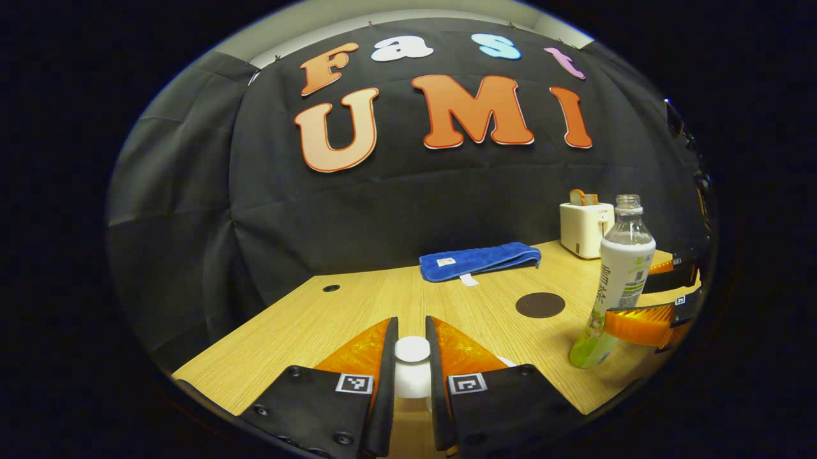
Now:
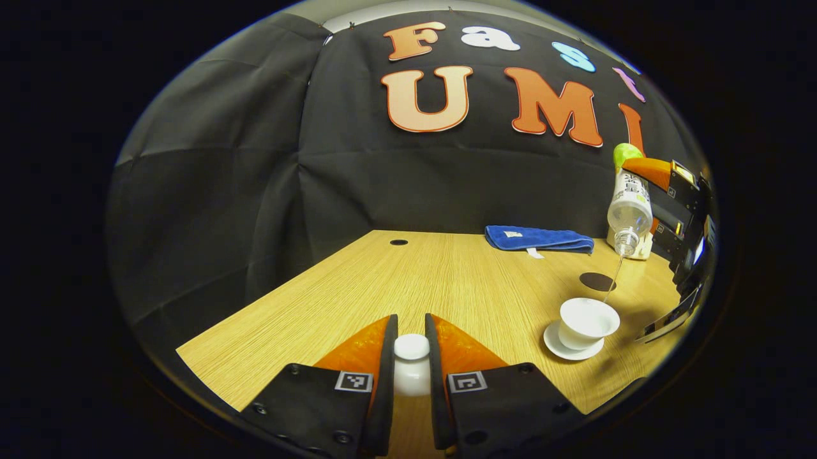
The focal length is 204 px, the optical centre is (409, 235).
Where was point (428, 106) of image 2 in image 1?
[338, 141]
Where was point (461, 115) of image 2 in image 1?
[370, 144]
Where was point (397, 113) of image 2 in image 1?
[311, 155]
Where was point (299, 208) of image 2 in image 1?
[241, 262]
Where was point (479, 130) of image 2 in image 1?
[391, 157]
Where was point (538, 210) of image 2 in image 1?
[471, 230]
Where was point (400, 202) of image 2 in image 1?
[328, 245]
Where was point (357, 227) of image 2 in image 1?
[298, 276]
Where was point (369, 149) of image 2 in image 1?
[289, 197]
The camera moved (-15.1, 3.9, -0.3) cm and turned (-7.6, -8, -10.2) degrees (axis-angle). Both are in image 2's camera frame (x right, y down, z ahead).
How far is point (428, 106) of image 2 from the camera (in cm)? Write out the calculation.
Match in image 1: (338, 141)
Lens distortion: too large to triangulate
Estimated depth ≈ 56.3 cm
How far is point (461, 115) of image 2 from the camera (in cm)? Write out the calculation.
Match in image 1: (370, 144)
Lens distortion: too large to triangulate
Estimated depth ≈ 55.6 cm
